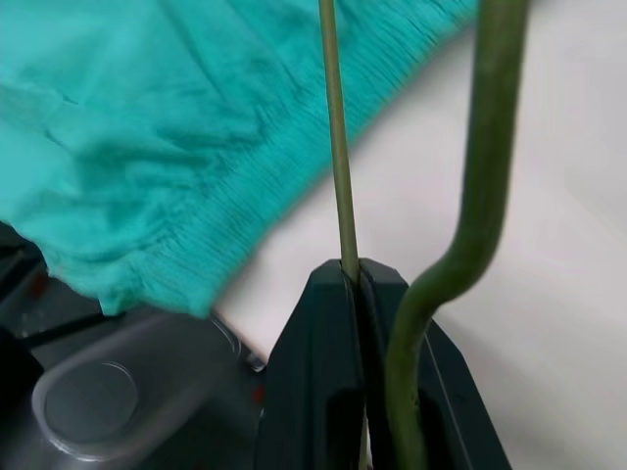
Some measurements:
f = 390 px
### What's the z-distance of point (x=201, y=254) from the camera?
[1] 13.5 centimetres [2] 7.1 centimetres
[1]

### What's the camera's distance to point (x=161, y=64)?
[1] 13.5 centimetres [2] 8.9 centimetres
[1]

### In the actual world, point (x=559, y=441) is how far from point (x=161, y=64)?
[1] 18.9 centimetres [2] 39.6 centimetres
[1]

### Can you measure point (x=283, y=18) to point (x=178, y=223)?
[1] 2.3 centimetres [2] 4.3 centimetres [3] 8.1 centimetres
[3]

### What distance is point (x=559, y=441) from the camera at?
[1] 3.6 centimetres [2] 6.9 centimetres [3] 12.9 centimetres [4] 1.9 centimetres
[3]

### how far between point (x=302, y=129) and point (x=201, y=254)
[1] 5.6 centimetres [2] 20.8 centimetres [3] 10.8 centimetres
[1]

